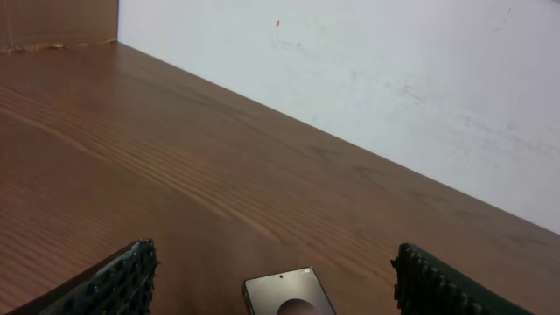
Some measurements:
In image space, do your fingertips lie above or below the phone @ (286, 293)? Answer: Above.
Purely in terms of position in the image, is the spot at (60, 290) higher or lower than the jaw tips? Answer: Lower.
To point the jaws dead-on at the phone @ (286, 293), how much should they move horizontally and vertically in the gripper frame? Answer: Right 0.5 cm, down 15.1 cm.
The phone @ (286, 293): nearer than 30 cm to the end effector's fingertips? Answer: Yes.
